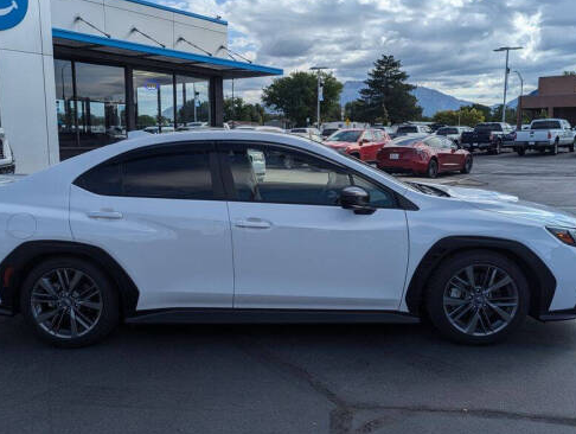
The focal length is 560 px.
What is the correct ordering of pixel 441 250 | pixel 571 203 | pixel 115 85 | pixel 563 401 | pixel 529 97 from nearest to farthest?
pixel 563 401, pixel 441 250, pixel 571 203, pixel 115 85, pixel 529 97

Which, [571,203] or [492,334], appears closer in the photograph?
[492,334]

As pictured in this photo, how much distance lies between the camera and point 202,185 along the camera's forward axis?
4.07 metres

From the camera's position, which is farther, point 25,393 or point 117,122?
point 117,122

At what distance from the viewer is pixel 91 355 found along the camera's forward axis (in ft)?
13.3

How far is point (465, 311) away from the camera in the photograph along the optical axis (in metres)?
4.12

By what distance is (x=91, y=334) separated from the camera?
4.12 metres

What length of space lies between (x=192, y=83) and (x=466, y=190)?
20626 millimetres

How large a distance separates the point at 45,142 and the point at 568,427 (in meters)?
14.0

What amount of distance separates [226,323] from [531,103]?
76.9m

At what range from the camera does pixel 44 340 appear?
416 cm

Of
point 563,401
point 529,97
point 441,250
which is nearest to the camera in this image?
point 563,401

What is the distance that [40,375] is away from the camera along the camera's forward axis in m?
3.73

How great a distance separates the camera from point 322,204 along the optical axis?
4008 millimetres

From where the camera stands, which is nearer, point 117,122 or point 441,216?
point 441,216

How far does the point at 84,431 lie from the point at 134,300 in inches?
46.1

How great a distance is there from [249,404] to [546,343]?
7.80ft

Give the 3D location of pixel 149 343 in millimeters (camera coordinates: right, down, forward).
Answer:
(-1055, 963, 4274)

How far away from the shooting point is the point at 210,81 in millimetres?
24741

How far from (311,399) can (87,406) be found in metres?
1.33

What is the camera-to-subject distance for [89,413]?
3.22 metres

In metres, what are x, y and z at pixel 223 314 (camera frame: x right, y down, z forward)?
(-0.46, 0.70, 4.02)

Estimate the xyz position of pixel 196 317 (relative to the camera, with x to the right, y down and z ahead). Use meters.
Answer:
(-0.66, 0.72, 4.01)
